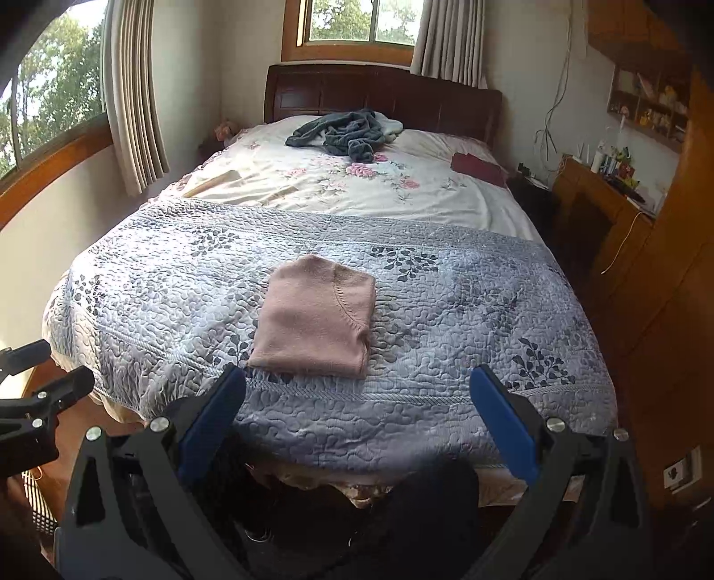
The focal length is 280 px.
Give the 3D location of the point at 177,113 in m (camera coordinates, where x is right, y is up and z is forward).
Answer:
(-1.308, 1.293, 1.343)

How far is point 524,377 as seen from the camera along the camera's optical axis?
47.7 cm

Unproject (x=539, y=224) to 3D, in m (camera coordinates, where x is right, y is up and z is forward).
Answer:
(1.522, 0.571, 1.883)

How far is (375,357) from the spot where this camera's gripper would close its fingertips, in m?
0.403

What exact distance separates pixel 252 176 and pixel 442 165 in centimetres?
101.4

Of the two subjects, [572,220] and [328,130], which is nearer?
[328,130]

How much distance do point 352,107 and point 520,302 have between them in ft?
5.923

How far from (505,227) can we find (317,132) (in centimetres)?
116.1

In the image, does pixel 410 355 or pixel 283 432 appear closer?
pixel 283 432

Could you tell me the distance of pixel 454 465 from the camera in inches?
14.13

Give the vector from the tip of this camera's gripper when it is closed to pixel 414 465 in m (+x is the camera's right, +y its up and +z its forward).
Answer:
(0.091, -0.245, 0.247)

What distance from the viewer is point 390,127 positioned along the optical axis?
5.096ft

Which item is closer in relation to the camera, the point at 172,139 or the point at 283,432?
the point at 283,432

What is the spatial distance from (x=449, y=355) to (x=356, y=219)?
591 mm

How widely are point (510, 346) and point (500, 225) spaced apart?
2.052 ft

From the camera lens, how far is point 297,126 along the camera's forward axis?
1.512 meters

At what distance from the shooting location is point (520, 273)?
0.728 m

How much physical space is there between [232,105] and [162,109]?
0.772 meters

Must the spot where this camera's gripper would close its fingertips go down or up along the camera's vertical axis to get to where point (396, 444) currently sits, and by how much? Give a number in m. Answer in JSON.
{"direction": "down", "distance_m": 0.217}

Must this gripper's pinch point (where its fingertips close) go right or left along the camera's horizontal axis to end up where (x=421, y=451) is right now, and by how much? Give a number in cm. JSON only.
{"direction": "right", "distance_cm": 10.3}

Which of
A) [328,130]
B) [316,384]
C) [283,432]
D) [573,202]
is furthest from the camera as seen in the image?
[573,202]

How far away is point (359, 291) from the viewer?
581 mm

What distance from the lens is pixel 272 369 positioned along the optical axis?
47.8 cm

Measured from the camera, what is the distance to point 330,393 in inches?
18.27

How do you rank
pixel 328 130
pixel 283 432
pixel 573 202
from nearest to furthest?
pixel 283 432, pixel 328 130, pixel 573 202

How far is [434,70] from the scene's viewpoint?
55.85 inches

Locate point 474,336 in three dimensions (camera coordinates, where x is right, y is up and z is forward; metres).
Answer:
(0.251, -0.096, 0.550)
